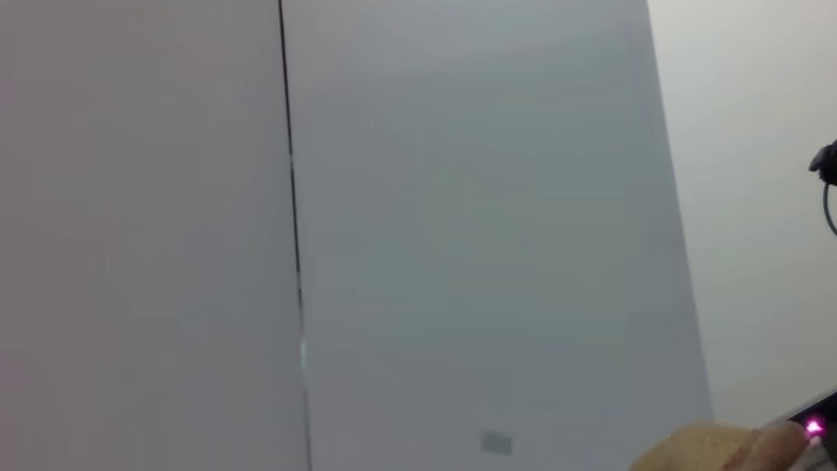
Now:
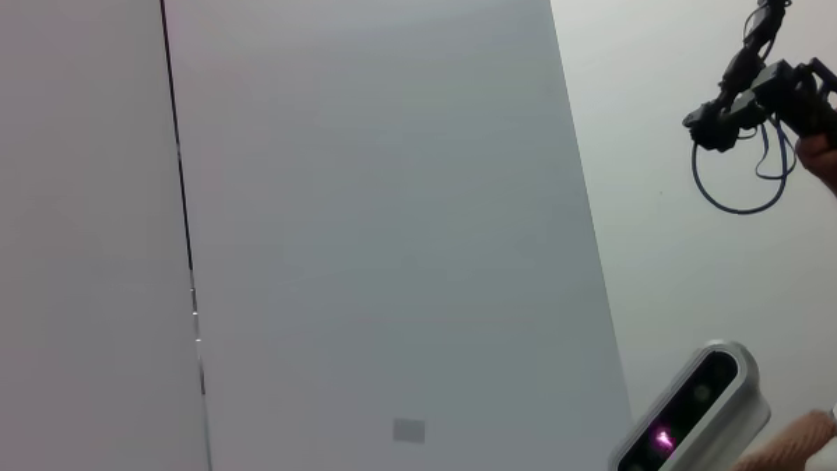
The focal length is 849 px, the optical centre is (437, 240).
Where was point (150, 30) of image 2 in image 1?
[268, 53]
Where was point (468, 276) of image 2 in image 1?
[562, 295]
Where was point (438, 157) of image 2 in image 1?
[535, 179]
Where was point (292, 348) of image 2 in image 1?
[390, 357]
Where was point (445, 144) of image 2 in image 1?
[542, 167]
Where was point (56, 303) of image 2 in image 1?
[183, 310]
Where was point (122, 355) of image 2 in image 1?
[237, 358]
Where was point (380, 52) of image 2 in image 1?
[483, 76]
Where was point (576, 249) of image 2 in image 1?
[670, 274]
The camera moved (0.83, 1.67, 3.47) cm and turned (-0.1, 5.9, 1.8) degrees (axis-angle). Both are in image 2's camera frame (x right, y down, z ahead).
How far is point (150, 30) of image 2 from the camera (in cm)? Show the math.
Same point in image 1: (268, 53)
Lens distortion: small
Without the rotation = (268, 53) rotated by (0.1, -5.9, -1.8) degrees = (169, 53)
Disparity in y = 53 - 30 = 23 px
Pixels from centre = 53 - 240 = -187 px
Depth = (focal length · move down - pixels from centre · move ahead) / disparity = (849 · 1.67 - (-187) · 3.47) / 23 = (1417.83 - (-648.89)) / 23 = 2066.72 / 23 = 89.9 cm
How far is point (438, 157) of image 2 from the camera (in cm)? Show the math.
Same point in image 1: (535, 179)
Lens distortion: small
Without the rotation = (535, 179) rotated by (0.1, -5.9, -1.8) degrees = (445, 176)
Disparity in y = 176 - 157 = 19 px
Pixels from centre = 176 - 240 = -64 px
Depth = (focal length · move down - pixels from centre · move ahead) / disparity = (849 · 1.67 - (-64) · 3.47) / 19 = (1417.83 - (-222.08)) / 19 = 1639.91 / 19 = 86.3 cm
